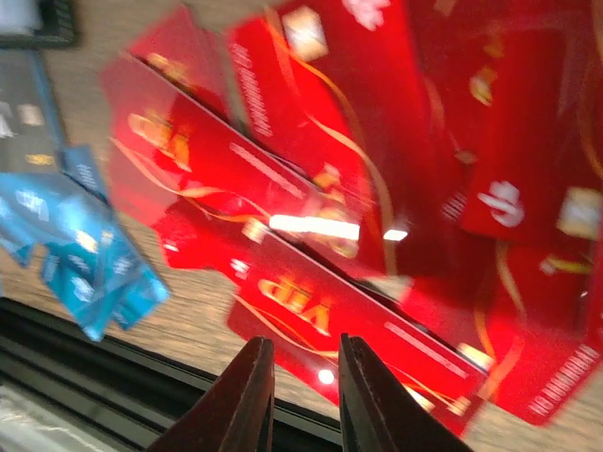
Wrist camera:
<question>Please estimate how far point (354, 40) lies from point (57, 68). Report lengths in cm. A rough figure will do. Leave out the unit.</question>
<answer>13</answer>
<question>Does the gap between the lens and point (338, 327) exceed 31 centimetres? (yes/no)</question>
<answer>no</answer>
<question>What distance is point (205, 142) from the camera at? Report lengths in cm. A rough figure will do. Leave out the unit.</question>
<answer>13</answer>
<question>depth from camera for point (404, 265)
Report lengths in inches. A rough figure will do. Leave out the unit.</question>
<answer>4</answer>
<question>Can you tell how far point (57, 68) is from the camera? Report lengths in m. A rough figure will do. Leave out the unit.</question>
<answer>0.15</answer>
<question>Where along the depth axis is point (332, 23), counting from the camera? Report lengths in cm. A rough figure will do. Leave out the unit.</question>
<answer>10</answer>
